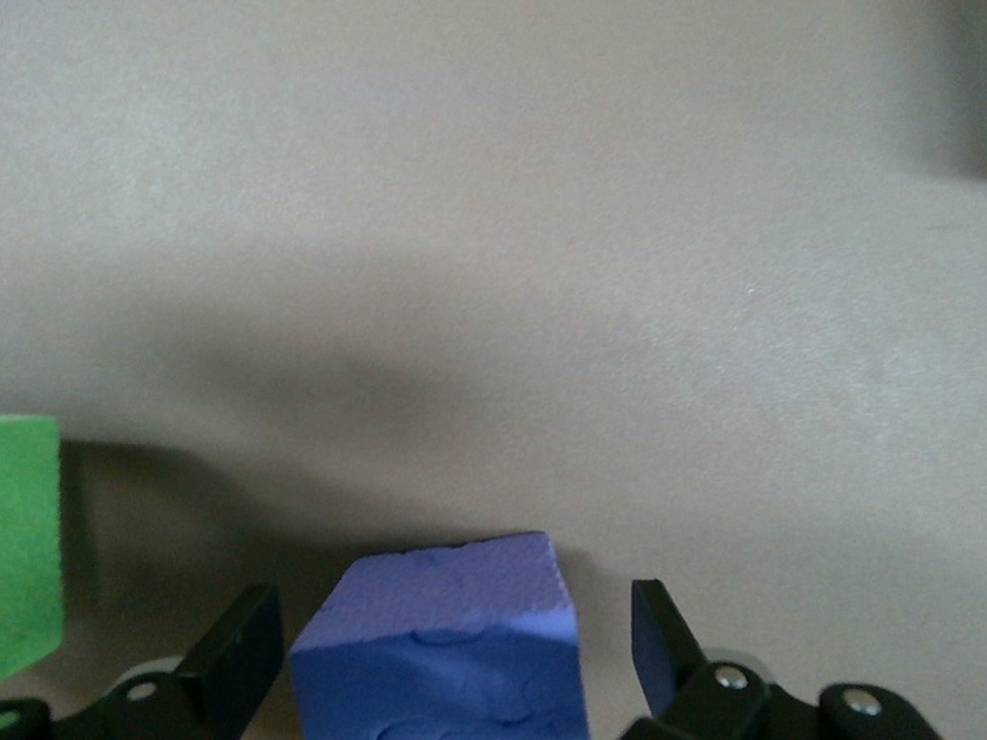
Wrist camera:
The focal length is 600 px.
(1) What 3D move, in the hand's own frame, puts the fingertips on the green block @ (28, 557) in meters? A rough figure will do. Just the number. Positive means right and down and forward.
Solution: -0.11, -0.01, -0.01
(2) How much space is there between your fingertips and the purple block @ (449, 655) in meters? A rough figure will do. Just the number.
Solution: 0.05
